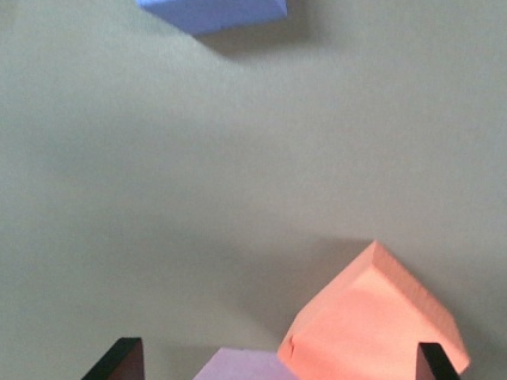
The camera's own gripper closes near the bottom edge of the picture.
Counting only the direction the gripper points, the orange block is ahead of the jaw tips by 3.9 cm.
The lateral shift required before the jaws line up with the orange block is 2.8 cm right.
